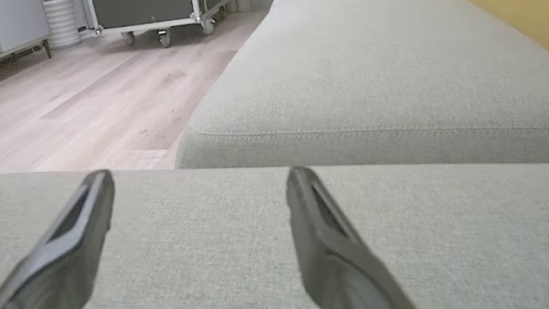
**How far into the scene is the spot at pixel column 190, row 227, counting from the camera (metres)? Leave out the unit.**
0.311

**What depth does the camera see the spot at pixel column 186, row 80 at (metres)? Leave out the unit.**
1.937

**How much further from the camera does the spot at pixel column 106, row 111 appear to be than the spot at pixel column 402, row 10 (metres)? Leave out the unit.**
0.673

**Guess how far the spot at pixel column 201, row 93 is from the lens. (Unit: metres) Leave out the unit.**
1.734

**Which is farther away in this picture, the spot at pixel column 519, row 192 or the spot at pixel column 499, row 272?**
spot at pixel column 519, row 192

